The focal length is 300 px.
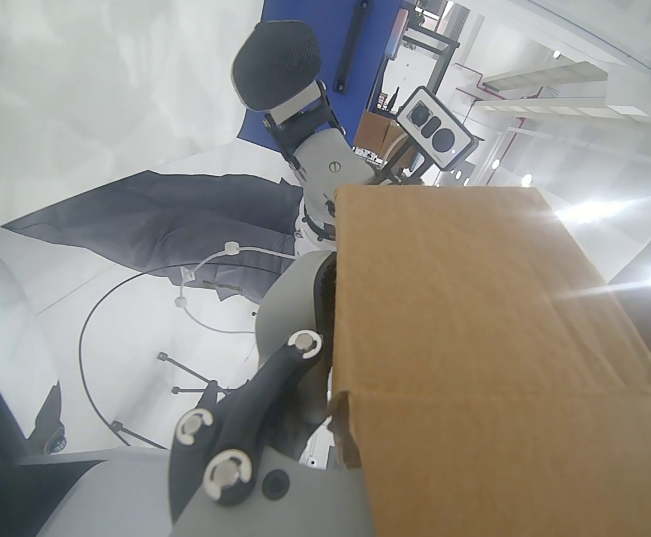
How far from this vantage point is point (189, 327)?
227.5cm

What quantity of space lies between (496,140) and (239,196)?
7.96 m

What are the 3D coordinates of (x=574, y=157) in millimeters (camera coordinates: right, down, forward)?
(4876, -2179, 5367)

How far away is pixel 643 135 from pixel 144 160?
7029 millimetres

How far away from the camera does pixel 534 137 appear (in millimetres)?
6306

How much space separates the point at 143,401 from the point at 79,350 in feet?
2.90

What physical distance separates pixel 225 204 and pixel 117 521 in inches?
29.29

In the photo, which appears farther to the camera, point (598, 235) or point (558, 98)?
point (558, 98)

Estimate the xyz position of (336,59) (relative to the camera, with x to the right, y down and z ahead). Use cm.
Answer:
(1.8, -34.1, 48.2)

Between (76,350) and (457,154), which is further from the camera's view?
(76,350)

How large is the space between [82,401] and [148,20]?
5.464ft

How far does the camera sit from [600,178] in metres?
4.85

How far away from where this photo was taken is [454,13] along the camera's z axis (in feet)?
17.06

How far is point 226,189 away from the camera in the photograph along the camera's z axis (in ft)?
2.94

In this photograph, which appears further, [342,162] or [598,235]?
[598,235]

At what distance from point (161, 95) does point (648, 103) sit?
21.913ft

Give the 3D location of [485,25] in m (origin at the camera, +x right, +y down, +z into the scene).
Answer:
(3.061, -4.698, 5.395)

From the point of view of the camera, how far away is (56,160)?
0.21 meters

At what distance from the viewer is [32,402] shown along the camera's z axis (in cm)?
59.6

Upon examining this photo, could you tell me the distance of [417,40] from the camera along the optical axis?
1548 millimetres

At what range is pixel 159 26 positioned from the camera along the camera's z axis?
257mm

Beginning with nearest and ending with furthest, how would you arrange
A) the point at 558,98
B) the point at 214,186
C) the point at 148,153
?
the point at 148,153, the point at 214,186, the point at 558,98

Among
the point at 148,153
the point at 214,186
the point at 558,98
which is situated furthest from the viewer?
the point at 558,98
